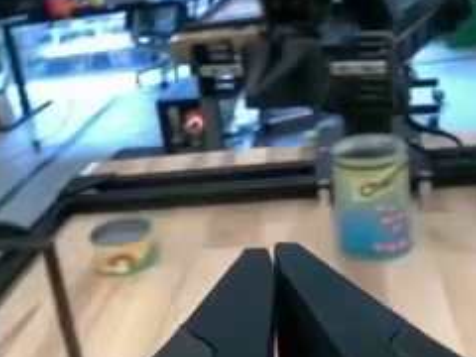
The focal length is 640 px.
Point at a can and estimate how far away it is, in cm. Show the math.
Pixel: (367, 155)
Opposite edges: (368, 135), (374, 257)
Size in the image = sqrt((374 - 368)**2 + (257 - 135)**2) = 122 px
True size ~ 11.0 cm
Depth = focal length * true size / size in the image = 640 * 11.0 / 122 = 57.7 cm
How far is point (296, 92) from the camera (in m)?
0.543
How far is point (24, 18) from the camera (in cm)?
399.5
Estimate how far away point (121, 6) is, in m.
3.741
